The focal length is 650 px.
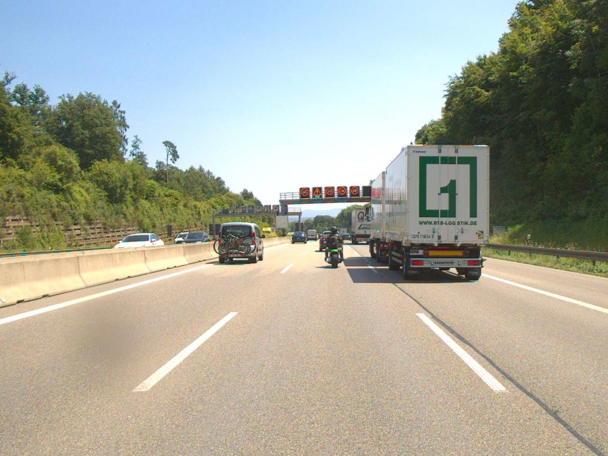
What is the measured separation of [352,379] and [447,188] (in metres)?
13.3

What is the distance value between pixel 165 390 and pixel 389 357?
2.81 m

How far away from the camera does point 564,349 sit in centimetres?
835

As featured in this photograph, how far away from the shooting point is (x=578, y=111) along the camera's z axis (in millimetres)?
48221

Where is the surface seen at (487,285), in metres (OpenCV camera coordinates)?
(5.36, 1.61, 18.75)

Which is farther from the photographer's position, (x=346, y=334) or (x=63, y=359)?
(x=346, y=334)

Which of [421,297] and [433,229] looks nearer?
[421,297]

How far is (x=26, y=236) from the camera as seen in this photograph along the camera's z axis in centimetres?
6331

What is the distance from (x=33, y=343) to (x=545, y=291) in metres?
12.0

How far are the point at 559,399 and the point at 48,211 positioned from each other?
7133 centimetres

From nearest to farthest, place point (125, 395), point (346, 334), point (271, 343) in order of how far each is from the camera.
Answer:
1. point (125, 395)
2. point (271, 343)
3. point (346, 334)

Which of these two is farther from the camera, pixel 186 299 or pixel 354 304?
pixel 186 299

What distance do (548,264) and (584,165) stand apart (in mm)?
19221

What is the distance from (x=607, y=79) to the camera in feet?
144

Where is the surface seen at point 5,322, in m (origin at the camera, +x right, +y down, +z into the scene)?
(-4.92, 1.49, 11.12)

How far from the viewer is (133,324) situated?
1084cm

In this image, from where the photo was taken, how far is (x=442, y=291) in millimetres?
16514

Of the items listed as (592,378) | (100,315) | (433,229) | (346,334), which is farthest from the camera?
(433,229)

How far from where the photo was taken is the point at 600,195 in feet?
132

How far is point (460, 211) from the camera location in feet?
62.9

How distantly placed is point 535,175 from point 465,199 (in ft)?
139

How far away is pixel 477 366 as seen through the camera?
7.30 meters

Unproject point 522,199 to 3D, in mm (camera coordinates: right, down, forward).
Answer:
(20281, -2511, 59603)
